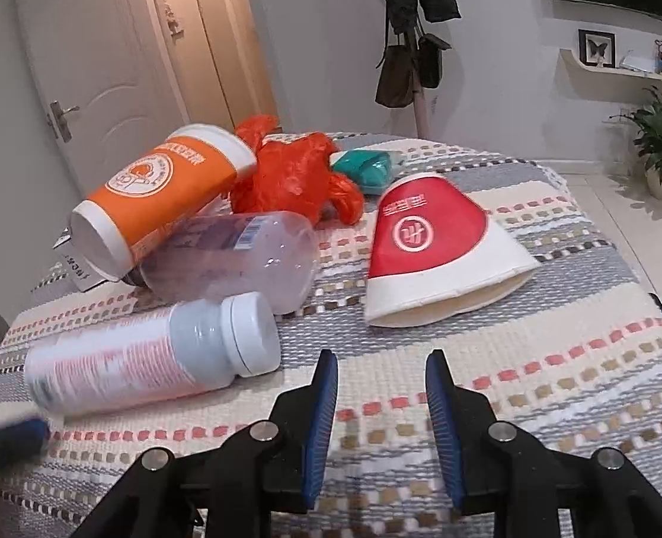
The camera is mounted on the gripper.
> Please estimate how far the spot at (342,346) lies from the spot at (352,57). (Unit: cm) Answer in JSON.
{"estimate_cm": 162.1}
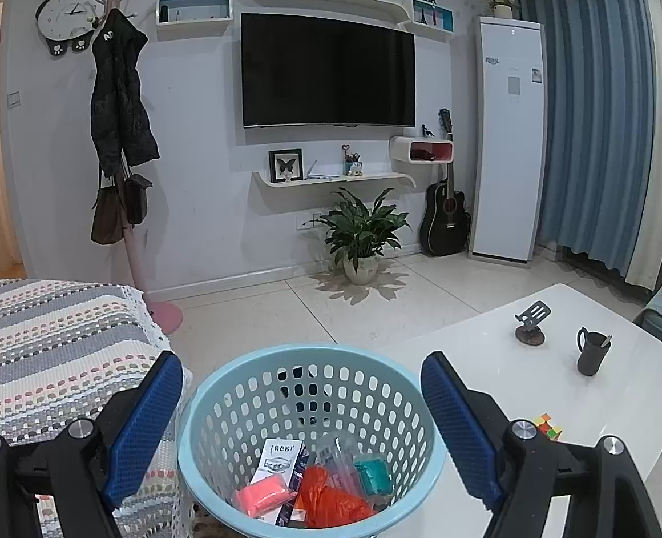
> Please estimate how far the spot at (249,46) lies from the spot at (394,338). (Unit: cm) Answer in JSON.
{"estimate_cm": 157.7}
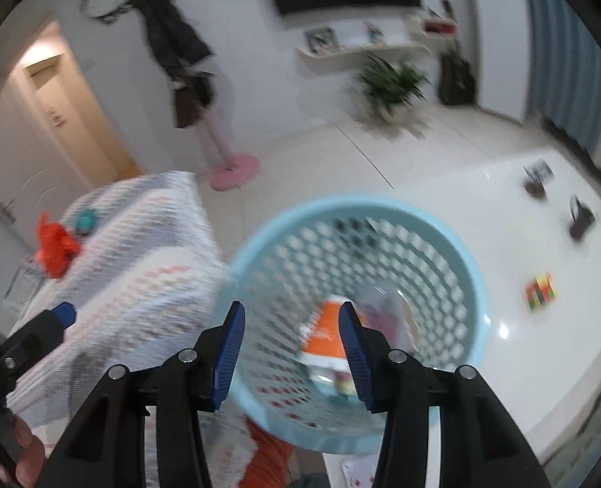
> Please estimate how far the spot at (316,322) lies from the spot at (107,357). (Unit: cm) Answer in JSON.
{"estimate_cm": 26.4}
